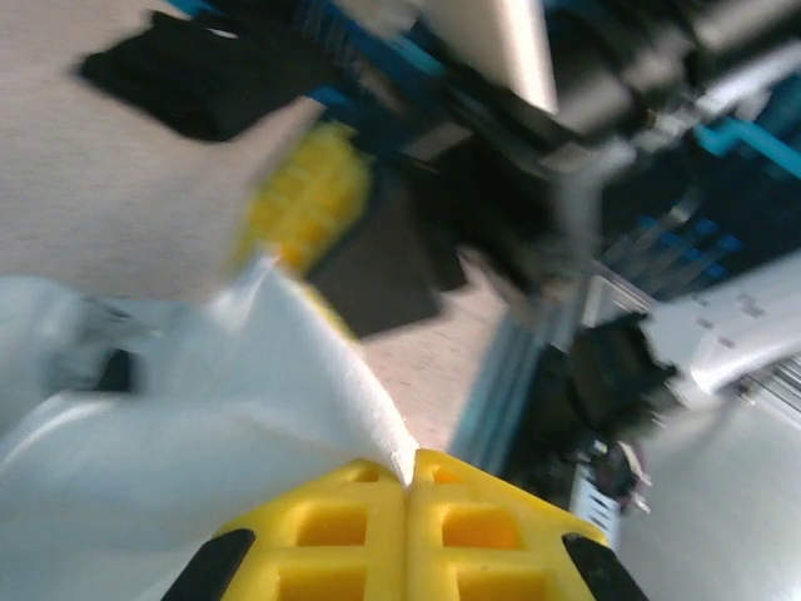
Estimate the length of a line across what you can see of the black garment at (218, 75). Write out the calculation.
Real size ≈ 29.4 cm
Edges: (87, 79), (336, 72)
Apparent size = √((336 − 87)² + (79 − 72)²) = 249 px
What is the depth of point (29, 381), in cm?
26.8
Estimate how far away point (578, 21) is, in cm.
14.0
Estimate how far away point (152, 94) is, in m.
0.49
